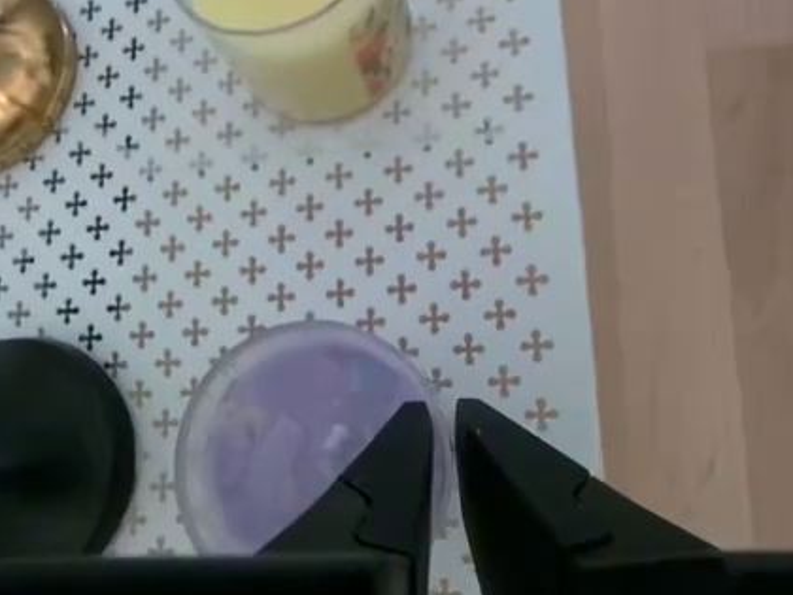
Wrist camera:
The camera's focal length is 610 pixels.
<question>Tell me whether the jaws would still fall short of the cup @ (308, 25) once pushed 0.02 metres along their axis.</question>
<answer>yes</answer>
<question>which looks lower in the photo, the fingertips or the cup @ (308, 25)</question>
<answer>the fingertips</answer>
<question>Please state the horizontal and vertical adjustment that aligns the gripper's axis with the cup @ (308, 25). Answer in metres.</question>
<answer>left: 0.02; up: 0.07</answer>
